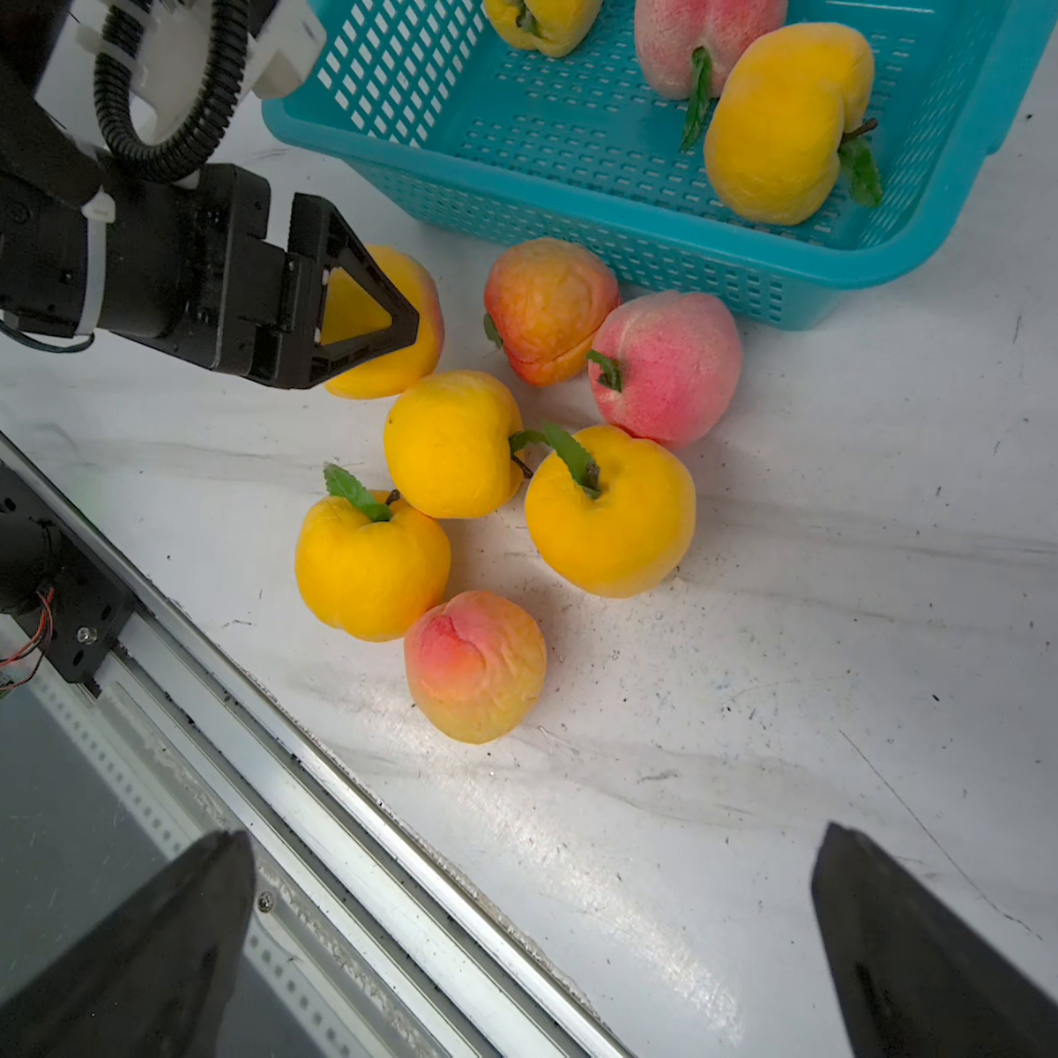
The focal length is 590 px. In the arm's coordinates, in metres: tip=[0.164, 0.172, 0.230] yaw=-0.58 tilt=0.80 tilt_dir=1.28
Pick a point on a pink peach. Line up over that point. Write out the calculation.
Pink peach: pixel (473, 644)
Going straight down, the gripper lands at: (655, 770)
Gap right in the image ≈ -0.072 m
Gap up in the image ≈ 0.052 m
Image right, in the arm's axes = (cos(yaw), sin(yaw)) = (cos(-0.58), sin(-0.58)) = (0.836, -0.548)
Image up, in the arm's axes = (-sin(yaw), cos(yaw)) = (0.548, 0.836)
Move = gap right × image right + gap up × image up = -0.072 × (0.836, -0.548) + 0.052 × (0.548, 0.836) = (-0.032, 0.083) m
New position = tip + move = (0.164, 0.172) + (-0.032, 0.083) = (0.132, 0.255) m
Distance to move = √((-0.032)² + 0.083²) = 0.089 m
Lined up already (within 0.02 m)? 0.089 ≥ 0.02, so no
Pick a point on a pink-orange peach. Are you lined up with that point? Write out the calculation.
Pink-orange peach: pixel (549, 295)
Going straight down, the gripper lands at: (655, 770)
Gap right in the image ≈ -0.036 m
Gap up in the image ≈ 0.214 m
Image right, in the arm's axes = (cos(yaw), sin(yaw)) = (cos(-0.58), sin(-0.58)) = (0.836, -0.548)
Image up, in the arm's axes = (-sin(yaw), cos(yaw)) = (0.548, 0.836)
Move = gap right × image right + gap up × image up = -0.036 × (0.836, -0.548) + 0.214 × (0.548, 0.836) = (0.087, 0.199) m
New position = tip + move = (0.164, 0.172) + (0.087, 0.199) = (0.251, 0.371) m
Distance to move = √(0.087² + 0.199²) = 0.217 m
Lined up (within 0.02 m)? 0.217 ≥ 0.02, so no
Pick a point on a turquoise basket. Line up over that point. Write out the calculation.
Turquoise basket: pixel (514, 145)
Going straight down, the gripper lands at: (655, 770)
Gap right in the image ≈ -0.075 m
Gap up in the image ≈ 0.375 m
Image right, in the arm's axes = (cos(yaw), sin(yaw)) = (cos(-0.58), sin(-0.58)) = (0.836, -0.548)
Image up, in the arm's axes = (-sin(yaw), cos(yaw)) = (0.548, 0.836)
Move = gap right × image right + gap up × image up = -0.075 × (0.836, -0.548) + 0.375 × (0.548, 0.836) = (0.143, 0.355) m
New position = tip + move = (0.164, 0.172) + (0.143, 0.355) = (0.307, 0.527) m
Distance to move = √(0.143² + 0.355²) = 0.383 m
Lined up already (within 0.02 m)? 0.383 ≥ 0.02, so no
